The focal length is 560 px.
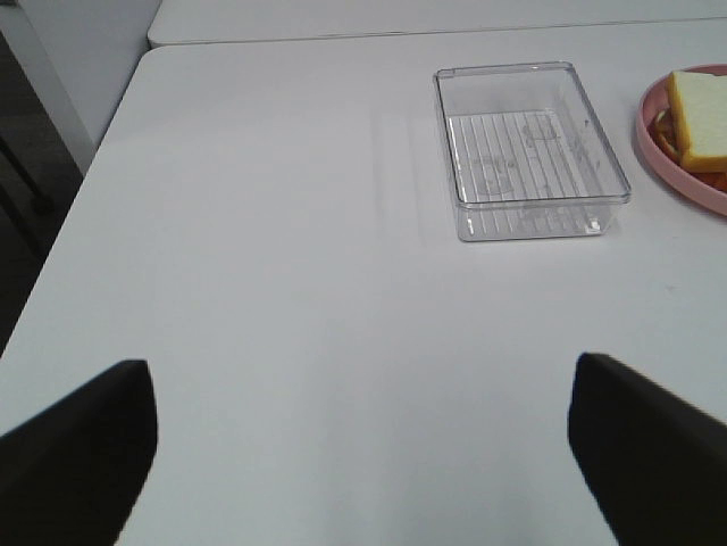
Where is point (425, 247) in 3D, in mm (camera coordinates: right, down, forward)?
(54, -1, 471)

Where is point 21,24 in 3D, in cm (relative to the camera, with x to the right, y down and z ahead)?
(-29.2, -19.2, 48.5)

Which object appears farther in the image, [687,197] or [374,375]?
[687,197]

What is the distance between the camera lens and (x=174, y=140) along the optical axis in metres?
0.577

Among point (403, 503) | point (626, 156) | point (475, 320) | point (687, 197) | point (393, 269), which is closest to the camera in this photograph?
point (403, 503)

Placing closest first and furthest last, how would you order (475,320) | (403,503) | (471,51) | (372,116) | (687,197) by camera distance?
1. (403,503)
2. (475,320)
3. (687,197)
4. (372,116)
5. (471,51)

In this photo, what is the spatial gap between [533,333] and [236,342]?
21.9 cm

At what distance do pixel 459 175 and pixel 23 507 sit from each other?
0.481 metres

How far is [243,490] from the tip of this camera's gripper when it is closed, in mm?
266

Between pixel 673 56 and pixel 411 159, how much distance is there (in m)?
0.341

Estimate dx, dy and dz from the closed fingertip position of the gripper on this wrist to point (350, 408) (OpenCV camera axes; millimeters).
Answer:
(-7, 77, 259)

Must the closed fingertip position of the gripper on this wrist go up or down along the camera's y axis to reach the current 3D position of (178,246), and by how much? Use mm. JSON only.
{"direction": "up", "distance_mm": 33}

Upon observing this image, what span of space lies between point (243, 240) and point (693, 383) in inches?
13.97

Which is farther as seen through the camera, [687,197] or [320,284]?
[687,197]

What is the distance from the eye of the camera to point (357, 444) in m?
0.364

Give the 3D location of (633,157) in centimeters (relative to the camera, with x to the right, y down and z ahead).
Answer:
(25.5, -8.5, 53.1)

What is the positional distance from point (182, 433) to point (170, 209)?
217mm

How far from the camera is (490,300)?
433 mm

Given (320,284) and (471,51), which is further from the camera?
(471,51)

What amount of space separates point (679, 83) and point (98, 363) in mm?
548

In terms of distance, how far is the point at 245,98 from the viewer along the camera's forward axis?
0.621 metres

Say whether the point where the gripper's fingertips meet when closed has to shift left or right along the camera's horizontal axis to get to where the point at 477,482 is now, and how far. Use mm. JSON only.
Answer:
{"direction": "right", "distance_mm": 71}

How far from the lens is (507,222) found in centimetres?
45.6

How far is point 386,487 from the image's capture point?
345 mm

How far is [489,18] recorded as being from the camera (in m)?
0.709

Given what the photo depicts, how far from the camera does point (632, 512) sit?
0.099m

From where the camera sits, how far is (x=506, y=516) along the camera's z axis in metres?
0.332
